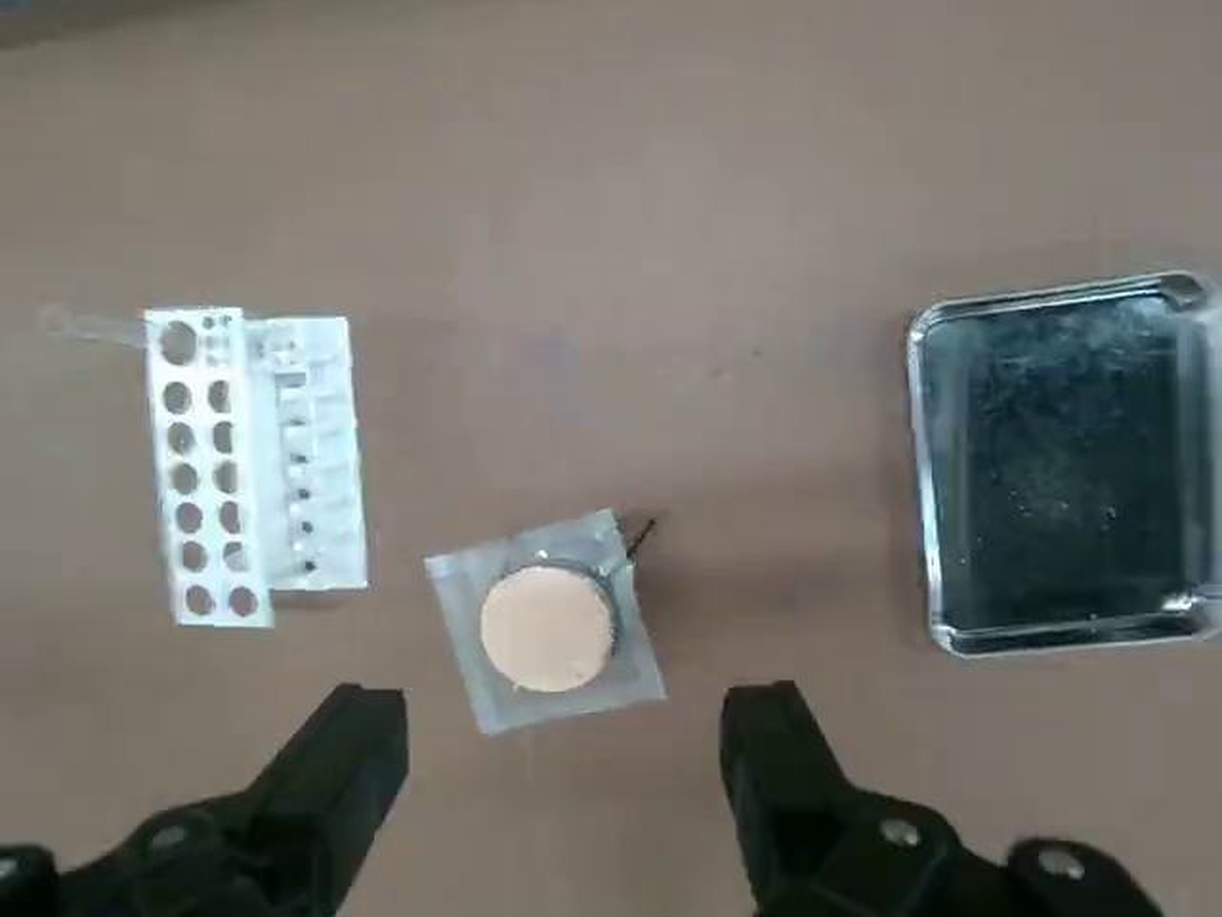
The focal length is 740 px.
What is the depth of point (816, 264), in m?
0.541
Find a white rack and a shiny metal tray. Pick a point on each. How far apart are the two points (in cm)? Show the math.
White rack: at (247, 469), depth: about 50.8 cm
Shiny metal tray: at (1068, 469), depth: about 54.1 cm
Gap across the image: about 58.8 cm
Depth gap = 54.1 - 50.8 = 3.3 cm
Distance = sqrt(gap across the image^2 + depth gap^2) = sqrt(58.8^2 + 3.3^2) = 58.9 cm
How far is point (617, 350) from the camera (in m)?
0.565
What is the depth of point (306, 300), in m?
0.586
